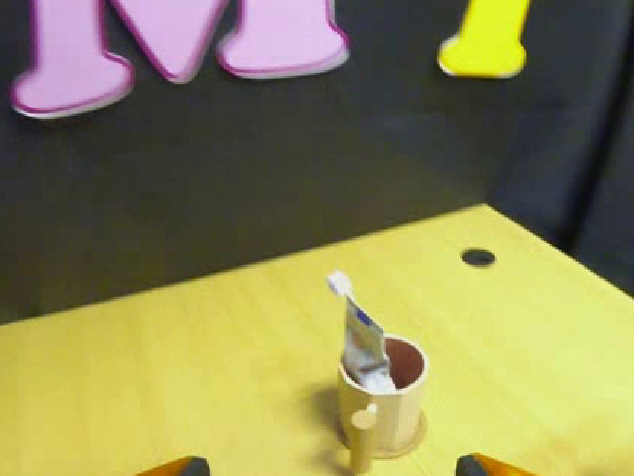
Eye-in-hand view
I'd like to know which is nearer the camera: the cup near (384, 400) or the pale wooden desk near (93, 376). the cup
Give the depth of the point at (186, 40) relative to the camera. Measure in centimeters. about 41.1 cm
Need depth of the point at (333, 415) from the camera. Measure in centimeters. about 45.7 cm
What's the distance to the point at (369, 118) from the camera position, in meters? about 0.558 m
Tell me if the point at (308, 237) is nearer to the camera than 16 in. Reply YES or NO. NO
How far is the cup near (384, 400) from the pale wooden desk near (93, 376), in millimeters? about 346 mm
